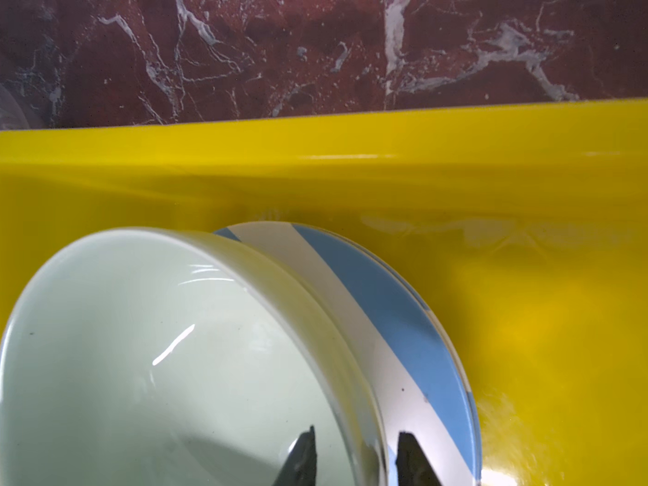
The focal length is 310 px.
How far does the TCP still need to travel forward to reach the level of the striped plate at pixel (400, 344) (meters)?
0.050 meters
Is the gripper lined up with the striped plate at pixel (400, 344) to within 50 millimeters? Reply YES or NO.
YES
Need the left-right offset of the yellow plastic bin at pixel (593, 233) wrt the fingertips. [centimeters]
11.4 centimeters to the right
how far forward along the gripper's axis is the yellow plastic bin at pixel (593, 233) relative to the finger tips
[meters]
0.075 meters
